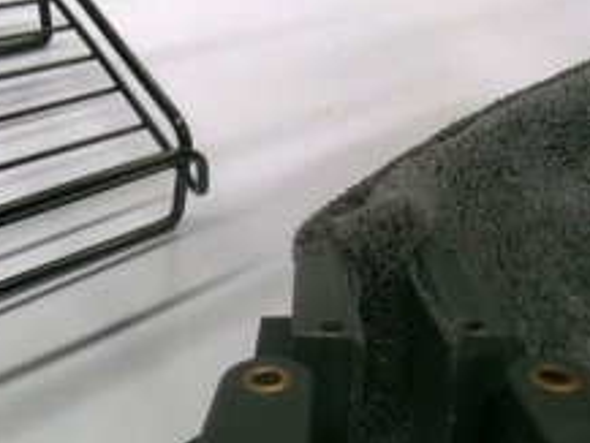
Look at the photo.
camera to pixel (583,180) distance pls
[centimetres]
about 13.6cm
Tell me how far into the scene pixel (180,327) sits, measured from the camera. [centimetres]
about 18.5cm
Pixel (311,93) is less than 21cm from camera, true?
no
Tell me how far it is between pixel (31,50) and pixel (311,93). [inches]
about 4.6in
